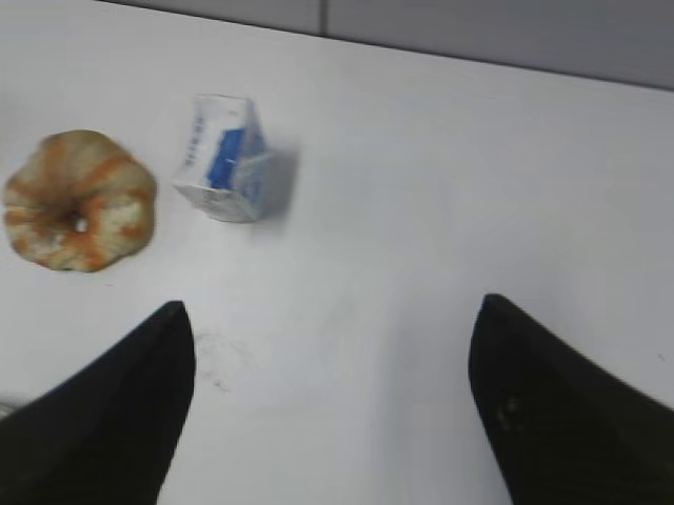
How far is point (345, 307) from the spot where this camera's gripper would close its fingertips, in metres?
0.280

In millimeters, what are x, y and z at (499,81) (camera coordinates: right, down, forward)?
(131, -124, 423)

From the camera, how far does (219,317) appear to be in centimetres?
40.1

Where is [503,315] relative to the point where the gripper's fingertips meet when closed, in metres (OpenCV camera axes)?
(0.036, -0.008, -0.012)

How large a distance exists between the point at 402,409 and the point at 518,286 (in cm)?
12.9

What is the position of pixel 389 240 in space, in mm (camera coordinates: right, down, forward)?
(39, 5, 405)

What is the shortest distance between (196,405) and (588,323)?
0.993 ft

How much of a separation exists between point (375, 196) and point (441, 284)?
86 mm

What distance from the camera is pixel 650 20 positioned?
14.42 inches

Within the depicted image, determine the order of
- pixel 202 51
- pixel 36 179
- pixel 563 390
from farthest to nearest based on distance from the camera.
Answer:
1. pixel 202 51
2. pixel 36 179
3. pixel 563 390

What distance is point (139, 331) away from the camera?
0.100 metres

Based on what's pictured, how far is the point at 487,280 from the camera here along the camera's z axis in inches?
15.74

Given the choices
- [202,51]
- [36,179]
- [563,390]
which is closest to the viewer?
[563,390]

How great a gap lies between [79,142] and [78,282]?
10.9 cm

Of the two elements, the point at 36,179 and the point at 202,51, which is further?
the point at 202,51

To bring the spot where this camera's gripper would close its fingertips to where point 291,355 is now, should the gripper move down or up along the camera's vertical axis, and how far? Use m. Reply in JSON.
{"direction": "down", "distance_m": 0.068}

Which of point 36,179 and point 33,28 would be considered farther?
point 33,28

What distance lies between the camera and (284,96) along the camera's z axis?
0.424 m

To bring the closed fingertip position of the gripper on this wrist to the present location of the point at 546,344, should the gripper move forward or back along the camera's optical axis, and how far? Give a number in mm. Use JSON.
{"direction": "back", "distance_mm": 25}

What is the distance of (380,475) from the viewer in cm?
38.3

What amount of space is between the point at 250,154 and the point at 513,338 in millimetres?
267

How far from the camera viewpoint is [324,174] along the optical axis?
1.356 ft

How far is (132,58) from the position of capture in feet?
1.416

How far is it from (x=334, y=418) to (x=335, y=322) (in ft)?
0.232

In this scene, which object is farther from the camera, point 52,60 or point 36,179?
point 52,60

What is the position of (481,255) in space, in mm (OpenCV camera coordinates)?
(111, 17, 402)

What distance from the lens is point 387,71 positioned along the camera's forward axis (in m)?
0.426
